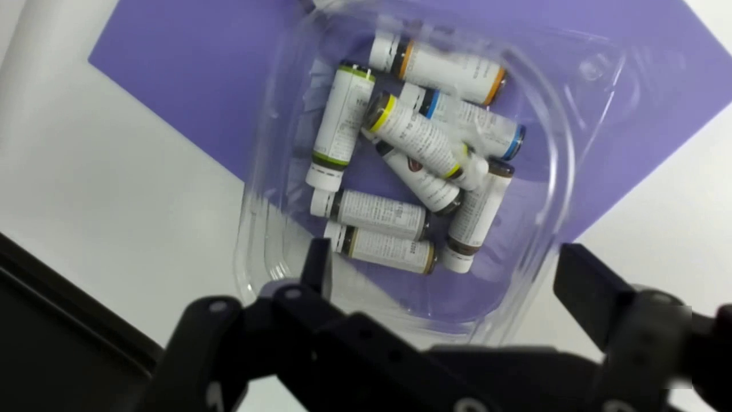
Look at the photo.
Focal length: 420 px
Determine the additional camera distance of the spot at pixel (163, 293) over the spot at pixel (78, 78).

62 mm, approximately.

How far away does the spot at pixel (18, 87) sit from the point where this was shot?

Around 290 mm.

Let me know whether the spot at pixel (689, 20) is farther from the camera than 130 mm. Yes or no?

yes

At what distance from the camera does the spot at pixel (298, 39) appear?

265 mm, roughly.

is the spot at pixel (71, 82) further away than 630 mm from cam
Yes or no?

no

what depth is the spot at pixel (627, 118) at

Around 269 mm.

